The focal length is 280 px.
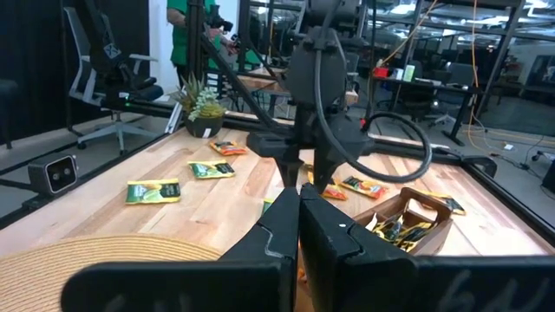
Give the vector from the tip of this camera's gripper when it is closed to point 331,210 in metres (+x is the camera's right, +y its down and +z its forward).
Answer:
(0.006, -0.002, -0.026)

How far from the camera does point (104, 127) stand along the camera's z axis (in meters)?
2.764

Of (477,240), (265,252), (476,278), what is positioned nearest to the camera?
(476,278)

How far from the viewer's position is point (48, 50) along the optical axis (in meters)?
2.339

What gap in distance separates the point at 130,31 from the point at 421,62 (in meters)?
3.653

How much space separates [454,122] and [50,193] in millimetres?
4724

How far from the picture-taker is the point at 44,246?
30.4 cm

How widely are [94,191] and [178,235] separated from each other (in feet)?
0.548

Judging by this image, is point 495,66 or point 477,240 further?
point 495,66

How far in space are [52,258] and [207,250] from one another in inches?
6.25

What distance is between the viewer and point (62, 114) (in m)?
2.594

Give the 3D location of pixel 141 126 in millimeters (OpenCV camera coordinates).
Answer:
(-1361, -283, 2863)

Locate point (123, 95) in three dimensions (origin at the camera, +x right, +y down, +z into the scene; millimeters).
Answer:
(-445, -173, 822)

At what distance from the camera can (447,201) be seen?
0.527 m

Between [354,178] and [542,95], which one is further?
[542,95]

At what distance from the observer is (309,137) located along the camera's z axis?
0.372 metres

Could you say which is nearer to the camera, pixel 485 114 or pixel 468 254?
pixel 468 254

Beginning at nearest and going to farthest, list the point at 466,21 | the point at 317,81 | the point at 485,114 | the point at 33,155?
the point at 317,81, the point at 33,155, the point at 466,21, the point at 485,114

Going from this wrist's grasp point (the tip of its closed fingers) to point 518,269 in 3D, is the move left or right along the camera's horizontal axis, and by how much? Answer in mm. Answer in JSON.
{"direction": "right", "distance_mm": 20}

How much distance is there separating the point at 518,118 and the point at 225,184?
4987mm

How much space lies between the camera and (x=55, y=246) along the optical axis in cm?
30.7

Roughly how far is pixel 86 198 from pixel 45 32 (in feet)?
8.827

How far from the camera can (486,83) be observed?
383.3 cm

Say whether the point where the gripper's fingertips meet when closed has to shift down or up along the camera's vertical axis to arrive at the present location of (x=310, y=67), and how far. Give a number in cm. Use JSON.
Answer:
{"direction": "up", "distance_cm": 11.1}

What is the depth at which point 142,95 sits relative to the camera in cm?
85.0

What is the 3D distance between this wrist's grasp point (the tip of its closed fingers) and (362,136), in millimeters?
256

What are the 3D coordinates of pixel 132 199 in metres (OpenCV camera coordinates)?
(-0.205, 0.064, 0.402)
